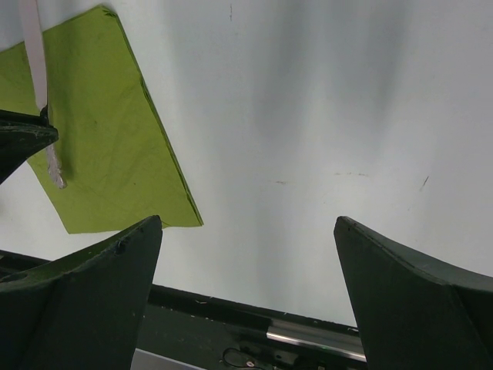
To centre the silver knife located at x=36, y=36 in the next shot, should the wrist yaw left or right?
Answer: Left.
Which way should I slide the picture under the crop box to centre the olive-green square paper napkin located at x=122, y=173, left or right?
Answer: Right.
